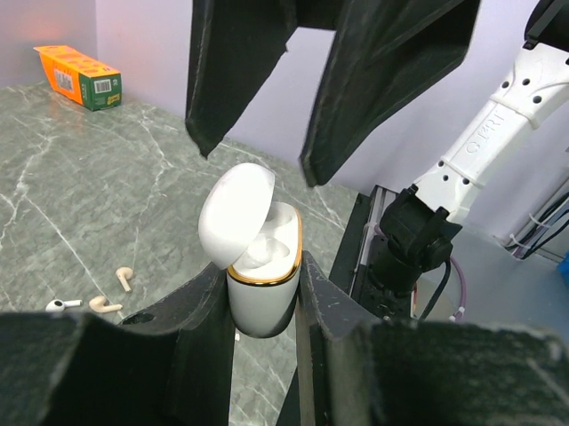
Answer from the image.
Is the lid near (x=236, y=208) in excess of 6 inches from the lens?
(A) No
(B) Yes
A
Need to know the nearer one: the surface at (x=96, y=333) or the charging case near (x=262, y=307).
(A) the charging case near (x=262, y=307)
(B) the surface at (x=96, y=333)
B
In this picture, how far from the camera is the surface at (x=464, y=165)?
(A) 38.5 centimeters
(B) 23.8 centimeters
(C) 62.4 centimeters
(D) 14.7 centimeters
A
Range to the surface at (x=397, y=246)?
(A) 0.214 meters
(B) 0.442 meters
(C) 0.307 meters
B
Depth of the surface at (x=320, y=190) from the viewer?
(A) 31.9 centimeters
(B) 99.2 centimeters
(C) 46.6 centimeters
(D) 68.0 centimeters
D
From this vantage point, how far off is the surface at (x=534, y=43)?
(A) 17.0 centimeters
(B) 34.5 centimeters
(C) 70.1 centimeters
B
